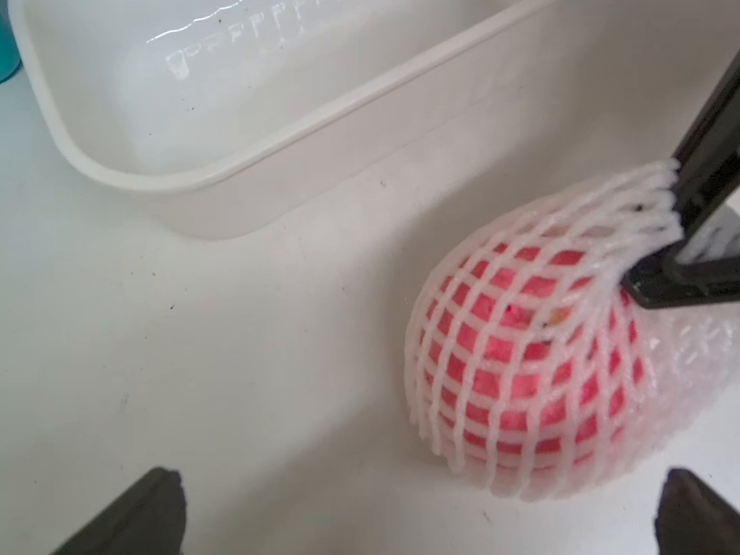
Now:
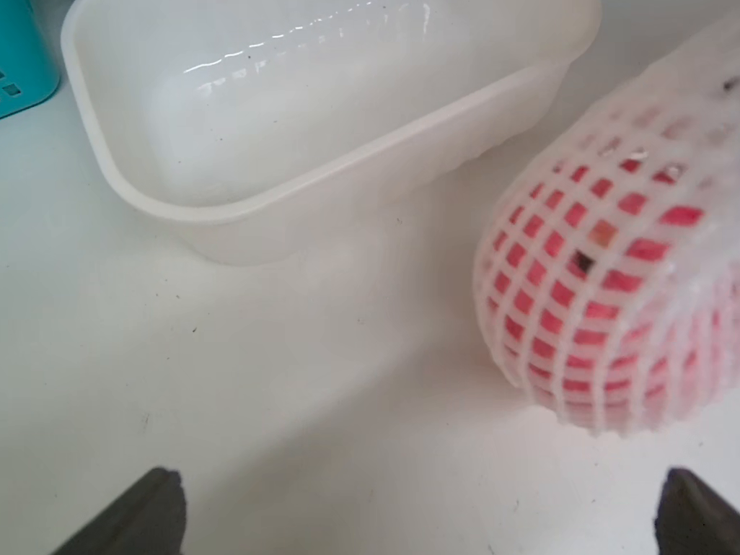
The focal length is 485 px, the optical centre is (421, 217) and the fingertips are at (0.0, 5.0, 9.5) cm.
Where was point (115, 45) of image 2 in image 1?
[70, 12]
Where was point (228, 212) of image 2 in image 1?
[192, 178]
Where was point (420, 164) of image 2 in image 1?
[400, 119]
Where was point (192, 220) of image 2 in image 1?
[154, 189]
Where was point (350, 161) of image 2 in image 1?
[323, 116]
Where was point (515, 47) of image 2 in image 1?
out of view
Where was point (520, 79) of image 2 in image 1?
[501, 20]
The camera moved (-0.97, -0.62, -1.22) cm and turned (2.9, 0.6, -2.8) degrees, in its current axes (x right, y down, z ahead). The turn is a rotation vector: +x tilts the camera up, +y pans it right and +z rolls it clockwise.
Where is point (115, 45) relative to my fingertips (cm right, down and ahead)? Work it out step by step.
Match in image 1: (70, 12)
Lens distortion: small
Corrected for the turn = (70, 12) rotated by (-2.9, -0.6, 2.8) degrees = (79, 22)
Shift in x = 79 - 115 = -36 px
Pixels from centre = 79 - 421 = -342 px
Depth = (focal length * move right - pixels from centre * move ahead) / shift = (485 * (-0.97) - (-342) * (-1.22)) / (-36) = (-470.45 - 417.24) / (-36) = -887.69 / (-36) = 24.7 cm
Right of the camera: about -15.7 cm
Down from the camera: about -8.2 cm
From the fingertips = (right, down, depth) - fingertips = (-15.7, -8.2, 24.7) - (0.0, 5.0, 9.5) = (-15.7, -13.2, 15.2) cm
Between the fingers? no
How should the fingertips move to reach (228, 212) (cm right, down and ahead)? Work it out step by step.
Match in image 1: (192, 178)
Lens distortion: small
Corrected for the turn = (192, 178) rotated by (-2.9, -0.6, 2.8) degrees = (188, 191)
Shift in x = 188 - 228 = -40 px
Pixels from centre = 188 - 421 = -233 px
Depth = (focal length * move right - pixels from centre * move ahead) / shift = (485 * (-0.97) - (-233) * (-1.22)) / (-40) = (-470.45 - 284.26) / (-40) = -754.71 / (-40) = 18.9 cm
Right of the camera = (x - centre x) * depth / focal length = (228 - 421) * 18.9 / 485 = -7.5 cm
Down from the camera = (y - centre y) * depth / focal length = (212 - 217) * 18.9 / 485 = -0.2 cm
From the fingertips = (right, down, depth) - fingertips = (-7.5, -0.2, 18.9) - (0.0, 5.0, 9.5) = (-7.5, -5.2, 9.4) cm
Between the fingers? no
